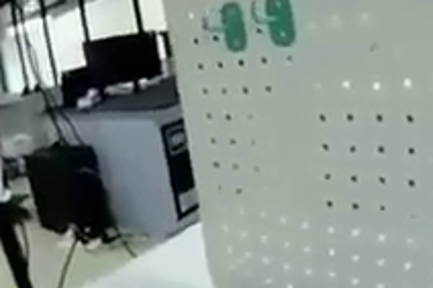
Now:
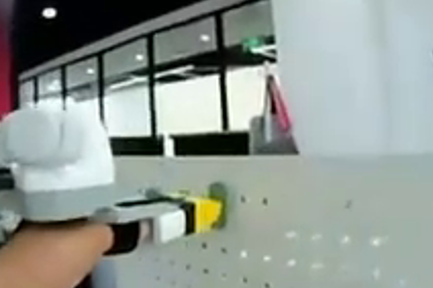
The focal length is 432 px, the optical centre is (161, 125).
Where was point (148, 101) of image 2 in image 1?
[131, 0]
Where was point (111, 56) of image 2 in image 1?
out of view
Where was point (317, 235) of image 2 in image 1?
out of view
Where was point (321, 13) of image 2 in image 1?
out of view
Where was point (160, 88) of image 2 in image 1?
out of view
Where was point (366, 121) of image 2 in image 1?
out of view
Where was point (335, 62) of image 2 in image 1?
out of view
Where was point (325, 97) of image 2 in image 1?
out of view
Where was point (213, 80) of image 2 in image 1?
out of view
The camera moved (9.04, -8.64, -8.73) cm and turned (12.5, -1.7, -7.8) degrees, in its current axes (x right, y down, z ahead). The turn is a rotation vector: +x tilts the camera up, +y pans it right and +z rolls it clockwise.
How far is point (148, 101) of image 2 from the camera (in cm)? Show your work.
Same point in image 1: (131, 0)
Lens distortion: small
Without the rotation = (131, 0) rotated by (-12.5, 1.7, 7.8) degrees = (155, 95)
Parallax in x = 155 − 148 = 7 px, too small to triangulate
Depth by eye ≈ 488.7 cm
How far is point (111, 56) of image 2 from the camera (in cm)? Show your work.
Same point in image 1: out of view, so can't triangulate
Depth by eye ≈ 544.0 cm
